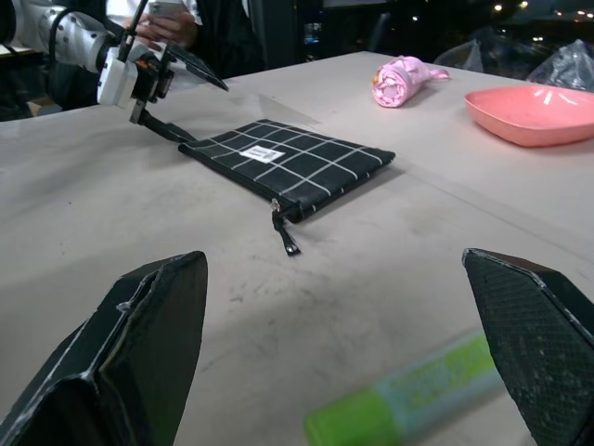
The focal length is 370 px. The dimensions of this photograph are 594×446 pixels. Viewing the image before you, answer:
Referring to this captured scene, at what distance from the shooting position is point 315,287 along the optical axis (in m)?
0.240

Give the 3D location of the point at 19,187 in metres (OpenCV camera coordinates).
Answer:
(-0.310, -0.043, 0.406)

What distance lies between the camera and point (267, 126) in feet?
1.541

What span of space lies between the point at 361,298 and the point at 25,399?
0.196 metres

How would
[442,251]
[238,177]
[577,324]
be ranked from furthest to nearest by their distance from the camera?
[238,177] → [442,251] → [577,324]

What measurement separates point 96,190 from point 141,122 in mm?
105

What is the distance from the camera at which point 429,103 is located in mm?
553

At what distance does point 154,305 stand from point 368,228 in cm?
23.7

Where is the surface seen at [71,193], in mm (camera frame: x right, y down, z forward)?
(-234, -33, 380)

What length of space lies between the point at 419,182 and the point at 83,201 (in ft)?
1.092

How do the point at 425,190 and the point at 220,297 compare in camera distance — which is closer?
the point at 220,297

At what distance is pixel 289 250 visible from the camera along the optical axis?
270 mm

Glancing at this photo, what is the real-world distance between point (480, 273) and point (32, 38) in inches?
20.54

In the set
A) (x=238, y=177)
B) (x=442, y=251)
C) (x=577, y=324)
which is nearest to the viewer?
(x=577, y=324)

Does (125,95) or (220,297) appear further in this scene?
(125,95)

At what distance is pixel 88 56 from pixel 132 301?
443 mm

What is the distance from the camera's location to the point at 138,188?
376 millimetres

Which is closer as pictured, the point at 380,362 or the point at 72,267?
the point at 380,362

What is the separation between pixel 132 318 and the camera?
2.53 inches

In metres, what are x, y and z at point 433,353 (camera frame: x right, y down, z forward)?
(0.074, 0.068, 0.192)

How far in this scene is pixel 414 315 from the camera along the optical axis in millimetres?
215

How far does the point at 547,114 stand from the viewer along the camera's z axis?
0.452 meters

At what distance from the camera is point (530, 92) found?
474 millimetres
